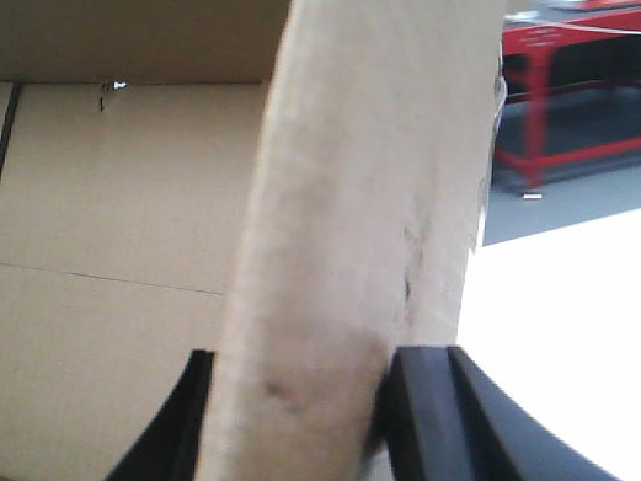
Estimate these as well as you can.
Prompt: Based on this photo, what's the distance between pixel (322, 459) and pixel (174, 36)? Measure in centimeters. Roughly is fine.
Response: 29 centimeters

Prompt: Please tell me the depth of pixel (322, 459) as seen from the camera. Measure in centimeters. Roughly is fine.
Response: 8 centimeters

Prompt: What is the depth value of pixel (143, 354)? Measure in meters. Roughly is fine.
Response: 0.37 meters

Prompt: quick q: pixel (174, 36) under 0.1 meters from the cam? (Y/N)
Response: N

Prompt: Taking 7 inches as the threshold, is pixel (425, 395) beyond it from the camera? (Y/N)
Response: N

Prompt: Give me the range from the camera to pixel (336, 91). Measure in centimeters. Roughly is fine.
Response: 8 centimeters

